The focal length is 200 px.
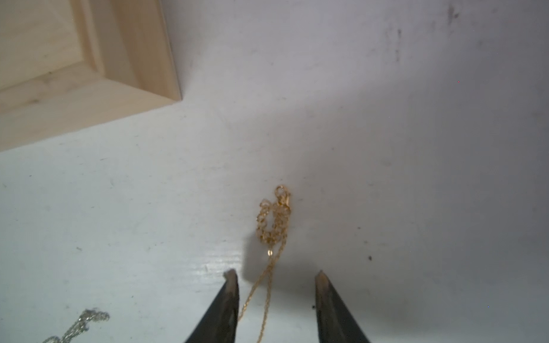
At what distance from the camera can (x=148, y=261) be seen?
0.113 meters

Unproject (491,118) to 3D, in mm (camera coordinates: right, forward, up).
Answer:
(85, 79, 19)

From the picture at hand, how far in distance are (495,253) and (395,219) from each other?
0.135 feet

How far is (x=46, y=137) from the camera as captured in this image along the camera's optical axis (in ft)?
0.365

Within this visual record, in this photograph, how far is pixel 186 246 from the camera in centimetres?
10.8

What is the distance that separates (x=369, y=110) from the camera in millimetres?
86

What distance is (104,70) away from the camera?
66mm

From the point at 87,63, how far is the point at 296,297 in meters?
0.122

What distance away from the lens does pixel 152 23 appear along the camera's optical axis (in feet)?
0.278

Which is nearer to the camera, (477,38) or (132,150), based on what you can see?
(477,38)

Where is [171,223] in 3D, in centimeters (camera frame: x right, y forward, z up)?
(-5.6, 10.8, -2.7)

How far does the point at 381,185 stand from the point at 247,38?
0.281ft

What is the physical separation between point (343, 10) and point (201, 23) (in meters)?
0.063

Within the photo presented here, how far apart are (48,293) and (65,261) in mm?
29

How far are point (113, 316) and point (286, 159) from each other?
14.1 centimetres

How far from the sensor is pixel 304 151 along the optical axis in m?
0.092

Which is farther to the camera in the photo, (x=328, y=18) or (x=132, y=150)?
(x=132, y=150)

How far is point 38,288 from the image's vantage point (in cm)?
13.1

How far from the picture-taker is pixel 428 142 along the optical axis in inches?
3.28

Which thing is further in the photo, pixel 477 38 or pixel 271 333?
pixel 271 333

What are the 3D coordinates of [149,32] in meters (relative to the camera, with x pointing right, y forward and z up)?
(-0.052, 0.083, 0.054)
